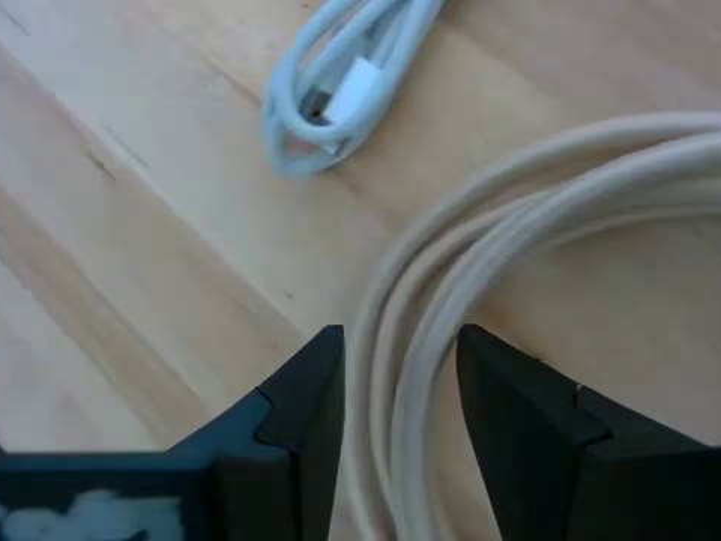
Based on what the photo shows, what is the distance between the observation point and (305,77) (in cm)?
12.5

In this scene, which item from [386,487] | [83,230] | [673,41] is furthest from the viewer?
[83,230]

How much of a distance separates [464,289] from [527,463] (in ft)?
0.136

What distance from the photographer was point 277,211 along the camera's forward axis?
14.4 cm

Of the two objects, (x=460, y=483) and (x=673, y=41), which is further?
(x=460, y=483)

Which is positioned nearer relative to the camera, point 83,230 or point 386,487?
point 386,487

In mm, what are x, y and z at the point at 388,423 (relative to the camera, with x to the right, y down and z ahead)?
(7, 39, 126)

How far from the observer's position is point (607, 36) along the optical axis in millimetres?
109

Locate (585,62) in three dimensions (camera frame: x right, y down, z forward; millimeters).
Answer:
(52, -48, 111)

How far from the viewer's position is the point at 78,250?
0.575 feet

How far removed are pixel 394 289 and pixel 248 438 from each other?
0.236 feet

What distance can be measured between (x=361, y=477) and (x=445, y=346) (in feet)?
0.155

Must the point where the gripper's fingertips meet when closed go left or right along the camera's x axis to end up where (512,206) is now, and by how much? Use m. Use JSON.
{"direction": "right", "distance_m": 0.023}

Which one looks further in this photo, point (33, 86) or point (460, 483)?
point (33, 86)

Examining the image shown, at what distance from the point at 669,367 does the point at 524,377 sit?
0.052 meters

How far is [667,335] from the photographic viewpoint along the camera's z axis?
0.361ft

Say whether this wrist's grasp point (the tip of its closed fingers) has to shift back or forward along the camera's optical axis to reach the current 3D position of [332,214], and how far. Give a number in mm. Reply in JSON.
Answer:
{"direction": "forward", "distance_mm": 28}

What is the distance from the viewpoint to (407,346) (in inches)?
4.98

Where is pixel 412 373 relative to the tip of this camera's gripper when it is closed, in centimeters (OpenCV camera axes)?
(0.1, 0.6, 0.7)

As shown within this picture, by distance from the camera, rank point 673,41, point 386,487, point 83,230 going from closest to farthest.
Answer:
1. point 673,41
2. point 386,487
3. point 83,230

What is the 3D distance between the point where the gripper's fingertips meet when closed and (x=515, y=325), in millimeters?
30

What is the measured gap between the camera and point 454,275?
0.368ft

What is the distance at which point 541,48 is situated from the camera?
114mm

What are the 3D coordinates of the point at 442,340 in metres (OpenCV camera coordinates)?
(0.019, 0.016, 0.112)

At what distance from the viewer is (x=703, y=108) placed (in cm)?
10.3

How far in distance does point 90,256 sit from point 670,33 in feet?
0.600
